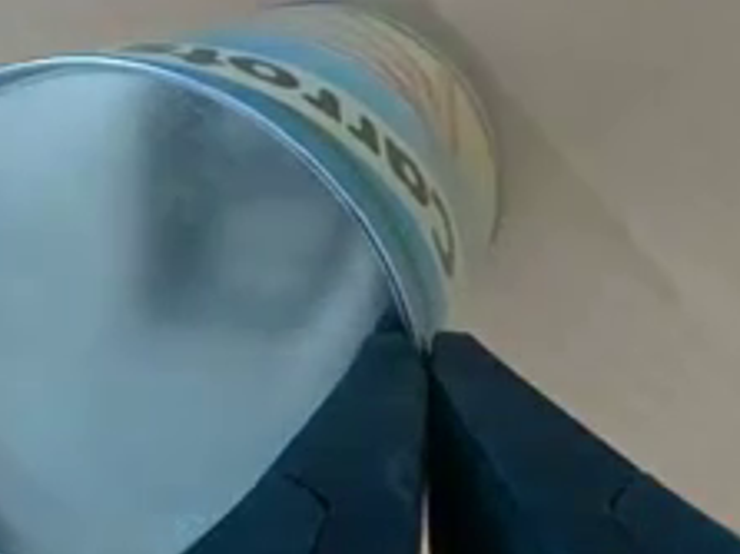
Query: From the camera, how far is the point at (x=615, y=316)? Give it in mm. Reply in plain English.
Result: That's 205mm.
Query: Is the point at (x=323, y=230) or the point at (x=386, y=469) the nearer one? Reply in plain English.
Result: The point at (x=386, y=469) sits closer.
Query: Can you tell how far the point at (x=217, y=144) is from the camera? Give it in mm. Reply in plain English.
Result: Looks like 116mm.
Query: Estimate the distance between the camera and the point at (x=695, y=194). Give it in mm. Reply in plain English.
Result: Estimated at 197mm.
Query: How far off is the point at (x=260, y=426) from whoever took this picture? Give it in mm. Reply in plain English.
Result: It's about 120mm away.
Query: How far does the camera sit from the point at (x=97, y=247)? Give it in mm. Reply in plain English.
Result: About 117mm from the camera.
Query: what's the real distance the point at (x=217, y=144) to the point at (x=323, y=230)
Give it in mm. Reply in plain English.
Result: roughly 15mm
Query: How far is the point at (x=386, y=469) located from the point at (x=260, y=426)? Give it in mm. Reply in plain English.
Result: Roughly 47mm.
